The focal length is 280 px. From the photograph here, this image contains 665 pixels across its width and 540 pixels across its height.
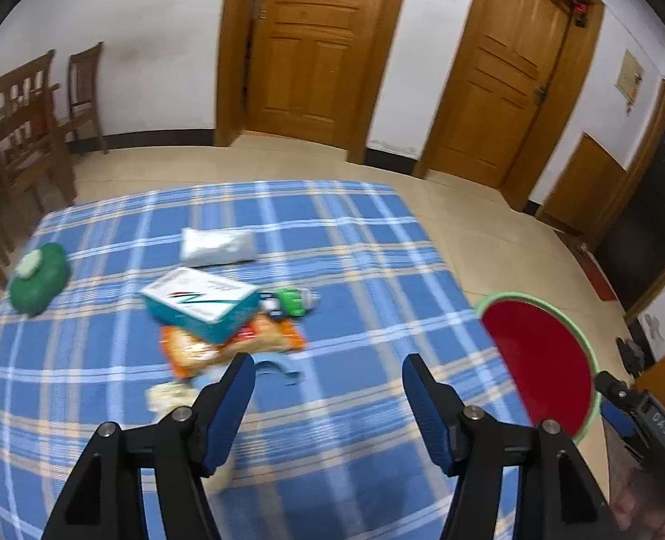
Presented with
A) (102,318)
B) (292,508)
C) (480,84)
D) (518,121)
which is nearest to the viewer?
(292,508)

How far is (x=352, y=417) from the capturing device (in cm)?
17.9

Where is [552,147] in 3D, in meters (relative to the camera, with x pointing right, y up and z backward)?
(1.564, 0.908, -1.409)

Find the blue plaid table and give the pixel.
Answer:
(358, 266)

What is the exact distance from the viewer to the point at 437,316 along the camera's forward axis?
0.255 m

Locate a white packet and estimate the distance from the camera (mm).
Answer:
(217,246), 241 mm

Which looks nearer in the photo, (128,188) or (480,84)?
(128,188)

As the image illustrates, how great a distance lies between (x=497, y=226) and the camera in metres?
1.580

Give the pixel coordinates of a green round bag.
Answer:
(40, 278)

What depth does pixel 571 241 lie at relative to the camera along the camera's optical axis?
1812mm

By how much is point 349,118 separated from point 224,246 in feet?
5.832

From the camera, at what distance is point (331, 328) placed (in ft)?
0.750

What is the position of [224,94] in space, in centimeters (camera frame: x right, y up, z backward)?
(-66.1, 109.1, -140.0)

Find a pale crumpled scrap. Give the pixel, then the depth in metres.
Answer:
(166, 394), 0.127 metres

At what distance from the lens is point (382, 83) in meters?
1.337

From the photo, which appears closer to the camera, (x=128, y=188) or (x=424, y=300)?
(x=424, y=300)

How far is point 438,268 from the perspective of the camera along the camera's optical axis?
0.304m

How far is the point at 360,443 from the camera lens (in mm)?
166

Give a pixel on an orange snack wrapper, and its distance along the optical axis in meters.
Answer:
(228,347), 0.179 meters

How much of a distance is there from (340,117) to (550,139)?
154.3 centimetres

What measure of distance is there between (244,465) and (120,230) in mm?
290

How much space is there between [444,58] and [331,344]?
170.6 cm
